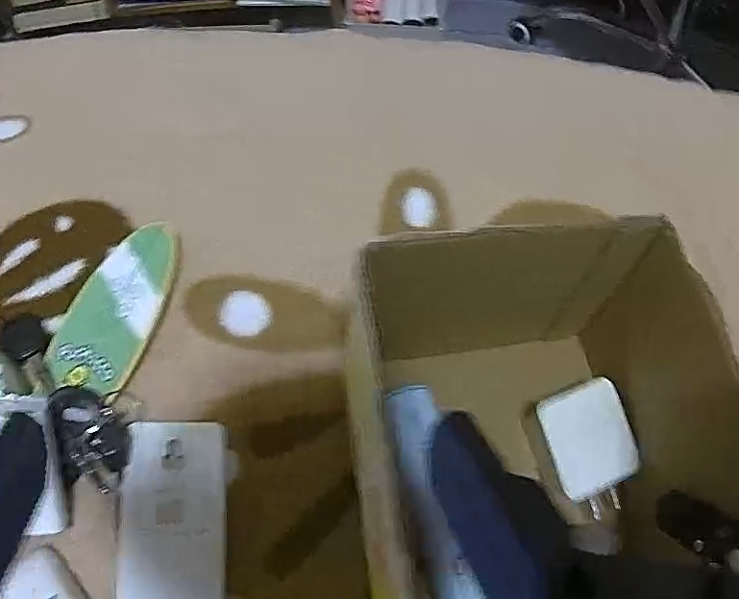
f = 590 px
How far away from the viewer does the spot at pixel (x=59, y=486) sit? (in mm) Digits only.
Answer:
248
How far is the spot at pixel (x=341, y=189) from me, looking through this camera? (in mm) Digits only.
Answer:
370
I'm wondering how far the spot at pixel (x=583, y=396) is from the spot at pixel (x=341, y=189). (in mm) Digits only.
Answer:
194
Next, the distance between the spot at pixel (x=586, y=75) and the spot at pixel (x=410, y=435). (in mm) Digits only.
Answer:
366
